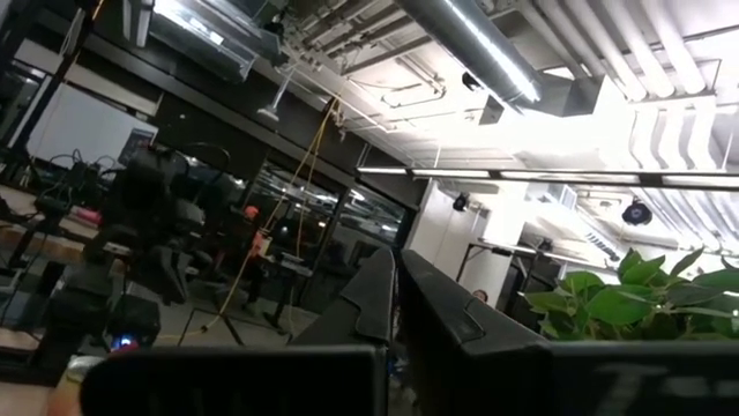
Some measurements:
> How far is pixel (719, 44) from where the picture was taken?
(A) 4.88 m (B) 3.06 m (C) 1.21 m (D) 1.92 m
(D)
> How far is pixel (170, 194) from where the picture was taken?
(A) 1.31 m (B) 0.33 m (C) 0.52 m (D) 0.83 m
(C)
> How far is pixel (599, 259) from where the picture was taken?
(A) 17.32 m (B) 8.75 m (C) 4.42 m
(C)
